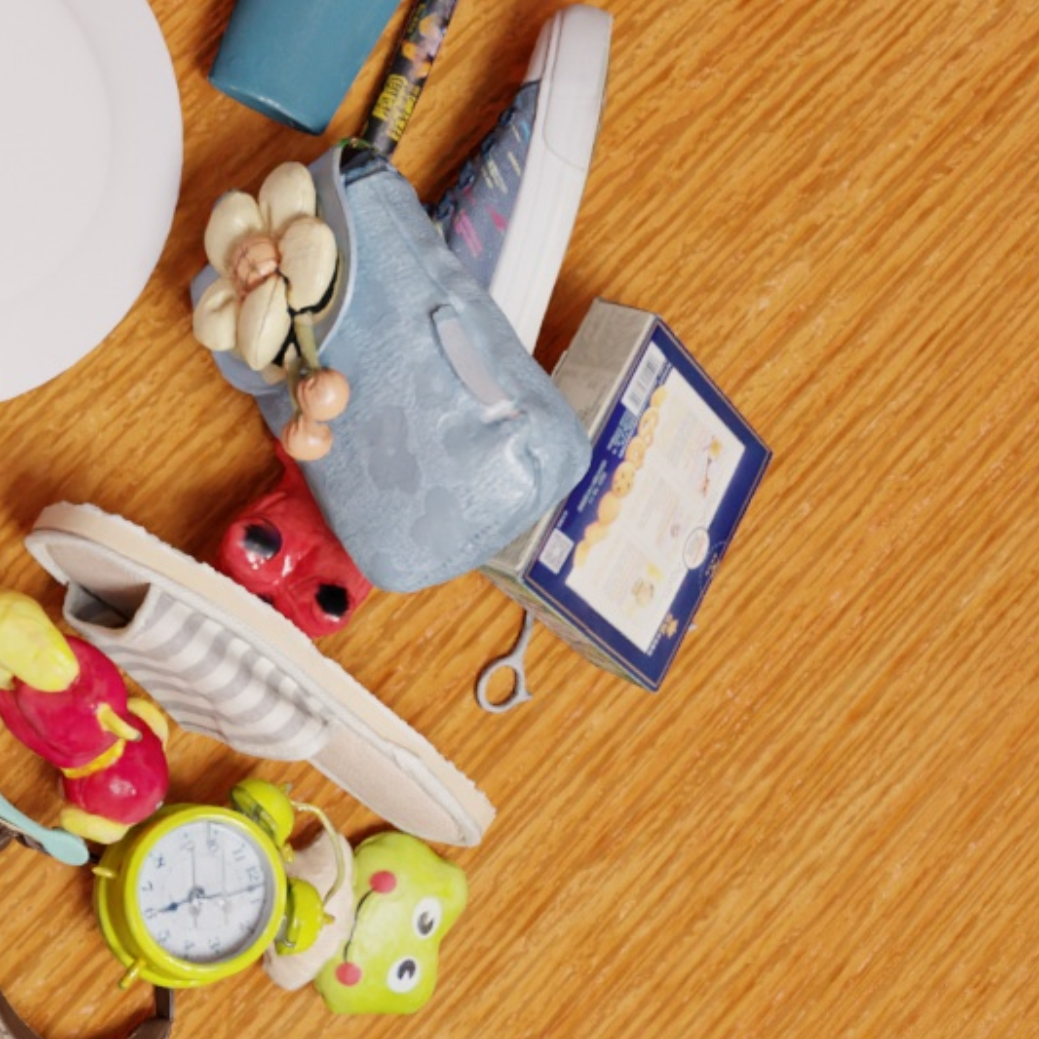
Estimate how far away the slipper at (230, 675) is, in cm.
81.0
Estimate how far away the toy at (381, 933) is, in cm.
87.4
